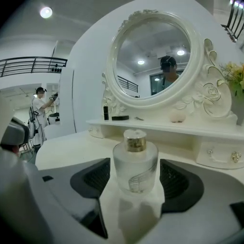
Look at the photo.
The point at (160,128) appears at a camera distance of 16.0 cm.
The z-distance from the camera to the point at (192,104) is 16.8 cm.
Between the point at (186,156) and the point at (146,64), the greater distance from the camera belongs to the point at (146,64).
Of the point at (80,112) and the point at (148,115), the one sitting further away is the point at (80,112).
